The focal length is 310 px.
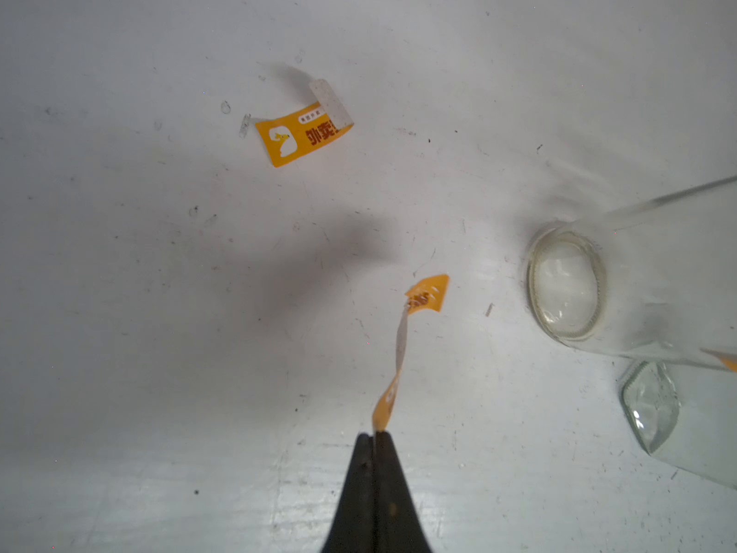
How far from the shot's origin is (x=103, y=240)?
0.406 ft

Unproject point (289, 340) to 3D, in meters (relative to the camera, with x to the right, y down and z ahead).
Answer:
(-0.036, 0.027, 0.143)

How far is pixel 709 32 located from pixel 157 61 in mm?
476

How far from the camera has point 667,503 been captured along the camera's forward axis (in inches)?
8.45

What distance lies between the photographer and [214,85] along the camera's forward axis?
142 mm

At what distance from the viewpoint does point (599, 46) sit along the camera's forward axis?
0.782 feet

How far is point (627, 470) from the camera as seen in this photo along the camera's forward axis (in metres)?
0.20

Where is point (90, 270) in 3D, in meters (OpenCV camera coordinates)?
(-0.108, -0.002, 0.121)

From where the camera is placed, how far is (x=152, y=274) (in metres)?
0.13

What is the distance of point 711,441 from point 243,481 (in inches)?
13.17

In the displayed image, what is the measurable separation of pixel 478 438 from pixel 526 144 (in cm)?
17.3

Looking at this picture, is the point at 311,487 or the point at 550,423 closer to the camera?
the point at 311,487

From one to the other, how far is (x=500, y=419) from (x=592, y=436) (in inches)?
2.90

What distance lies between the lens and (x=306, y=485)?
14.0cm

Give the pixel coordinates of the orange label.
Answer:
[401,344]

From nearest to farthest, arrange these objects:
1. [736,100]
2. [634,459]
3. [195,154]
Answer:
[195,154] → [634,459] → [736,100]

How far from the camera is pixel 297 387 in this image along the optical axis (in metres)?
0.14

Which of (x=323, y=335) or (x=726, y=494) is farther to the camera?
(x=726, y=494)
